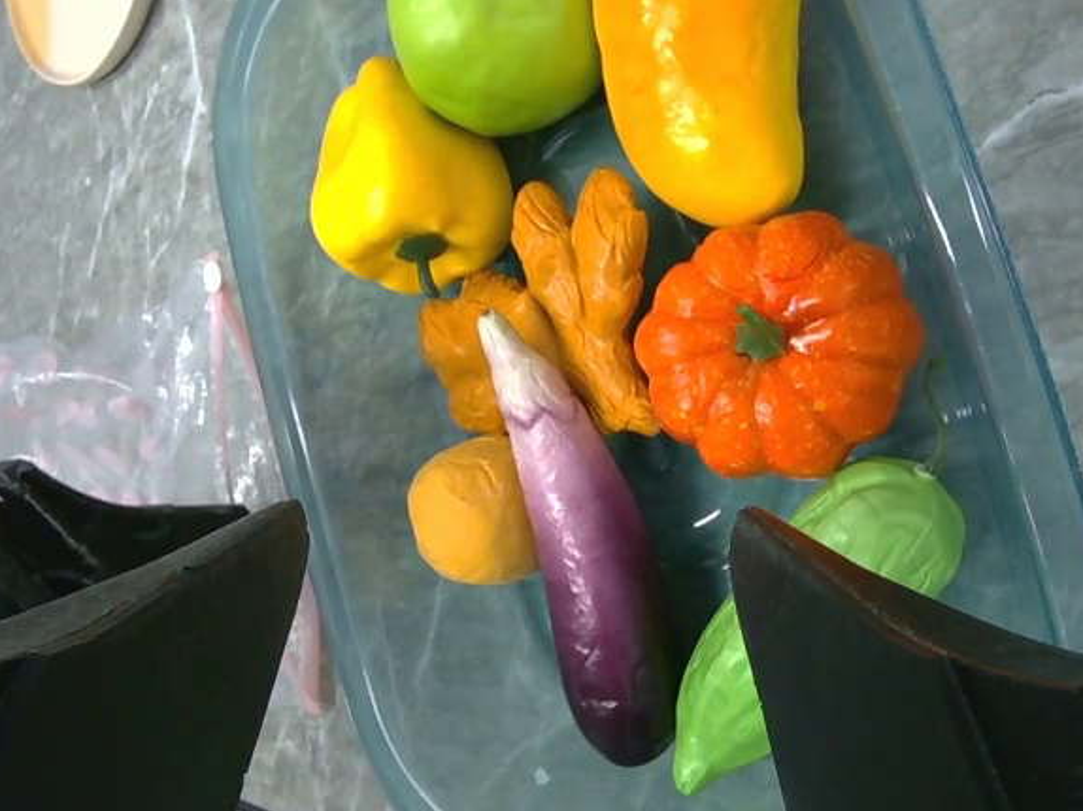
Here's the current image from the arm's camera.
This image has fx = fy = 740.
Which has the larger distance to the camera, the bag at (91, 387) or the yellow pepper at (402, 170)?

Of the bag at (91, 387) and the yellow pepper at (402, 170), the one sitting further away is the bag.

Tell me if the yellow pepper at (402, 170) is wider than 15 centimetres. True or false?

false

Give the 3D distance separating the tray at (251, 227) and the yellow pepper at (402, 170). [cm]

The direct distance between the tray at (251, 227) and the yellow pepper at (402, 170) works out to 19.9 centimetres.

